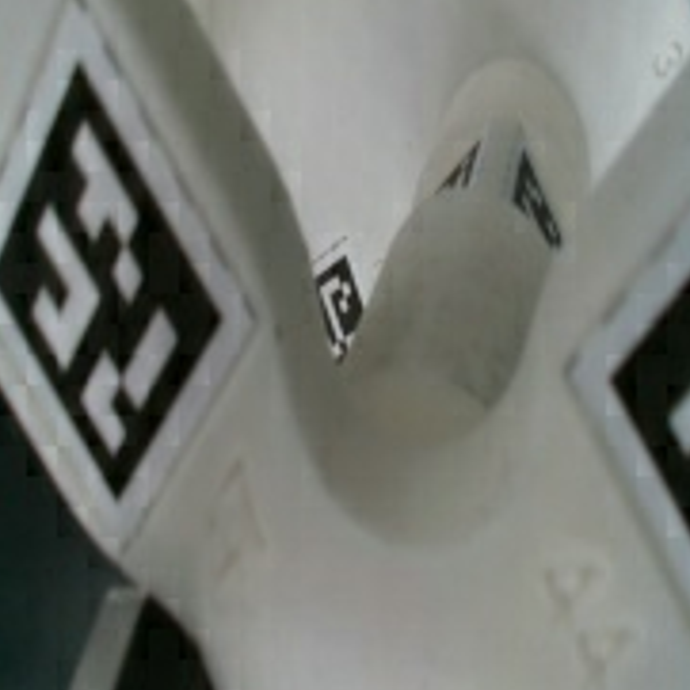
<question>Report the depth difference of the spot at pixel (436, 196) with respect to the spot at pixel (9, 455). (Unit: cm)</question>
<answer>around -18.4 centimetres</answer>
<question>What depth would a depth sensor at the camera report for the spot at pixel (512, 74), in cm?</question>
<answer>around 15.8 centimetres</answer>
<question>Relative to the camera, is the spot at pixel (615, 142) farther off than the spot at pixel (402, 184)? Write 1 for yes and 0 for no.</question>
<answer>0</answer>
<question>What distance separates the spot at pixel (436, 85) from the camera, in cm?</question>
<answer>around 17.2 centimetres</answer>
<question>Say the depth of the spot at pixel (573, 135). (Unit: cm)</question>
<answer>around 15.5 centimetres</answer>
